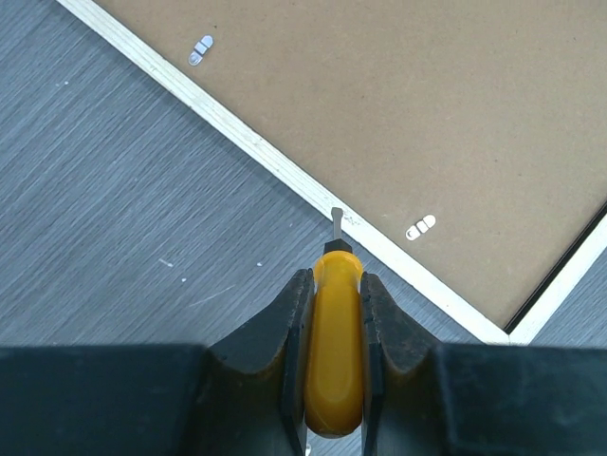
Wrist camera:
Looking at this photo, what's the depth of point x=321, y=220?
29.8 centimeters, roughly.
At what distance from the camera does the brown board at x=469, y=115 appear?
The camera is 27.9 centimeters from the brown board at x=469, y=115.
is point x=39, y=332 more distant from the lens than point x=221, y=365
Yes.
Can you tell how far point x=497, y=57 is from the camera?
27.6 centimeters or so.
For this image, determine the depth of point x=71, y=215.
Approximately 30.8 centimeters.
